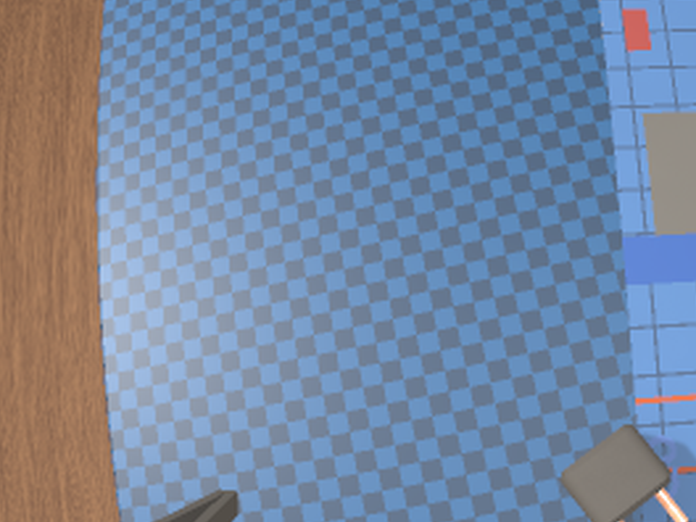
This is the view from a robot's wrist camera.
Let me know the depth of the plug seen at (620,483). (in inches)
10.3
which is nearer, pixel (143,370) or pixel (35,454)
pixel (143,370)
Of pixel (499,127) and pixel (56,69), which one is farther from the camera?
pixel (56,69)
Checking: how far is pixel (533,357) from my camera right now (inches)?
12.1
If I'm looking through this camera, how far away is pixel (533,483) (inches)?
11.6
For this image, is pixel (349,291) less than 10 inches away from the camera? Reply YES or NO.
NO.
